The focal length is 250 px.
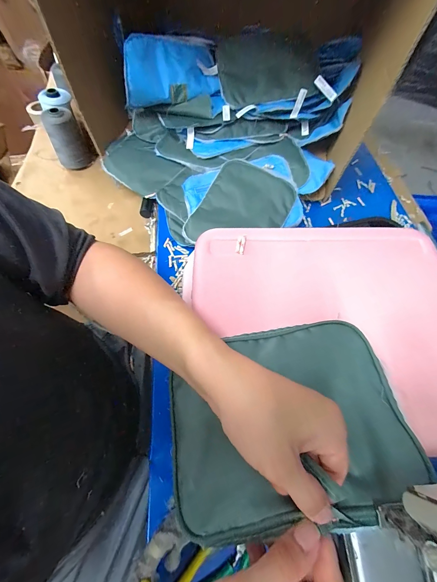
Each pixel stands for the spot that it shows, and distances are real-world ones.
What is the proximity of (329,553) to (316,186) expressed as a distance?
1.762ft

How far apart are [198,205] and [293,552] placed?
1.640ft

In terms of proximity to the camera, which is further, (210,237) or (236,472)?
(210,237)

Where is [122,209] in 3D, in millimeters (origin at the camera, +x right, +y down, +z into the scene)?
(-214, -182, 549)

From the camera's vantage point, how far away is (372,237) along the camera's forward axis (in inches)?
13.17

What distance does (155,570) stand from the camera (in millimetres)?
270

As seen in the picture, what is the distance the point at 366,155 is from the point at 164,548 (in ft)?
2.721

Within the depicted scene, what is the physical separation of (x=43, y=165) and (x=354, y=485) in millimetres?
806

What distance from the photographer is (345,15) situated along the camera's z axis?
1.672 ft

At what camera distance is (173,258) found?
0.481 metres

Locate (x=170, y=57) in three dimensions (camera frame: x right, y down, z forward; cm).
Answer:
(-9.9, -48.0, 50.5)

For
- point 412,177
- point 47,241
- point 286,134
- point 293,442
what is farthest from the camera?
point 412,177

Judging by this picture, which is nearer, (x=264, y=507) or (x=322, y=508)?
(x=322, y=508)

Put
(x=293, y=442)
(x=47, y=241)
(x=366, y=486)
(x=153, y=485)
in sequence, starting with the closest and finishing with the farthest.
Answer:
(x=293, y=442), (x=366, y=486), (x=47, y=241), (x=153, y=485)

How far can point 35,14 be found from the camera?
1.698 m

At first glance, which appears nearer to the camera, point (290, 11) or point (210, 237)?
point (210, 237)

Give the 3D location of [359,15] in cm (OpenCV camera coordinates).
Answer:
(29.0, -56.7, 50.8)

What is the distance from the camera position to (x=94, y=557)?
1.196 ft

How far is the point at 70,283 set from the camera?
0.883ft

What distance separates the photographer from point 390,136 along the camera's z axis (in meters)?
1.781

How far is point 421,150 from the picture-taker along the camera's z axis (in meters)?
1.668

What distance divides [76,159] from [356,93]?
2.039ft

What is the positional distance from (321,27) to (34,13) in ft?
7.579
